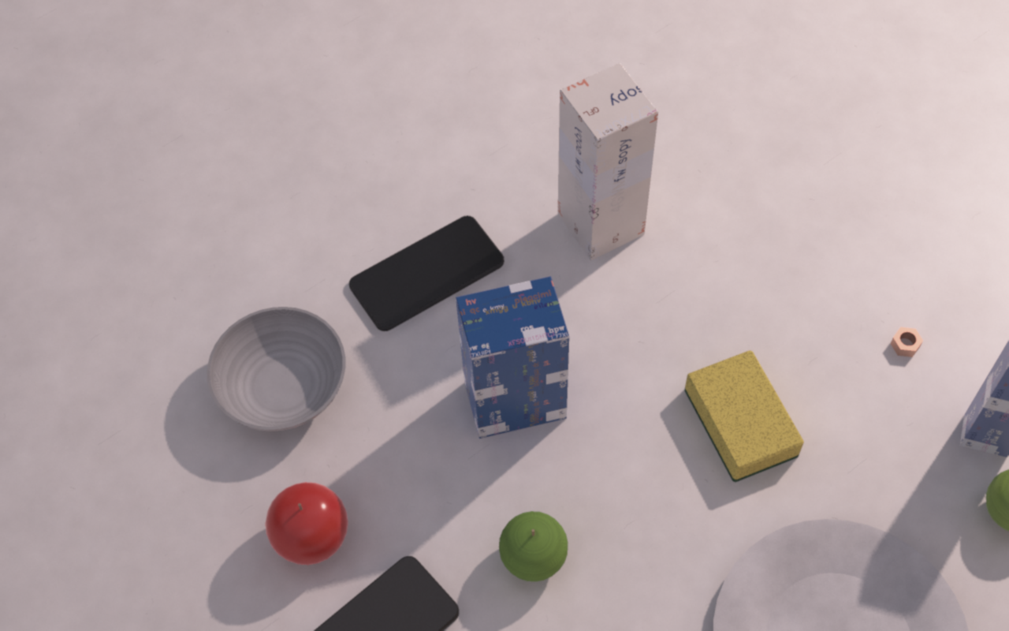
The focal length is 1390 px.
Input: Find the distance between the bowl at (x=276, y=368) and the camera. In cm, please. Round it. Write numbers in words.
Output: one hundred forty centimetres
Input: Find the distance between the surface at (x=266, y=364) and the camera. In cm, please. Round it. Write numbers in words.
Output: one hundred forty centimetres
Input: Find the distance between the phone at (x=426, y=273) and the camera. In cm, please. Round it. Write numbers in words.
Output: one hundred forty-five centimetres
